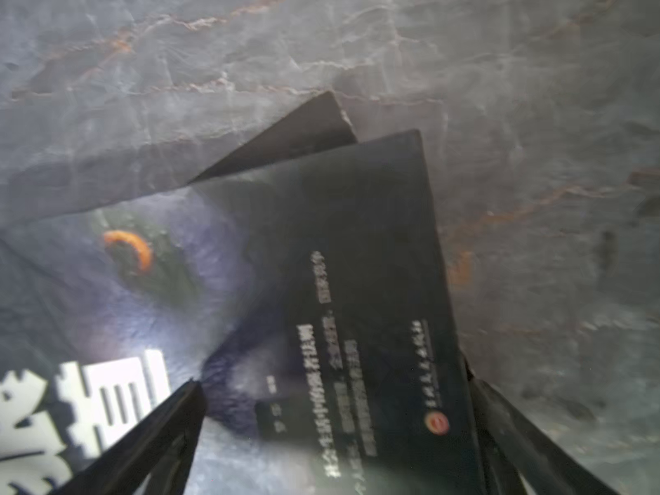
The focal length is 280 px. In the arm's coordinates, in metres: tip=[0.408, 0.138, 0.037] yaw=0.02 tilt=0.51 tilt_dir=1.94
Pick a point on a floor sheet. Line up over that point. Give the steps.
Floor sheet: at (575, 128)
Where the gripper would land: (329, 397)
Gap right in the picture ≈ 0.088 m
Gap up in the picture ≈ 0.088 m
Picture right, in the arm's axes = (cos(yaw), sin(yaw)) = (cos(0.02), sin(0.02)) = (1.000, 0.020)
Picture up, in the arm's axes = (-sin(yaw), cos(yaw)) = (-0.020, 1.000)
Move = gap right × picture right + gap up × picture up = 0.088 × (1.000, 0.020) + 0.088 × (-0.020, 1.000) = (0.086, 0.090) m
New position = tip + move = (0.408, 0.138) + (0.086, 0.090) = (0.494, 0.228) m
Distance to move = √(0.086² + 0.090²) = 0.124 m
Already lined up (within 0.02 m)? 0.124 ≥ 0.02, so no
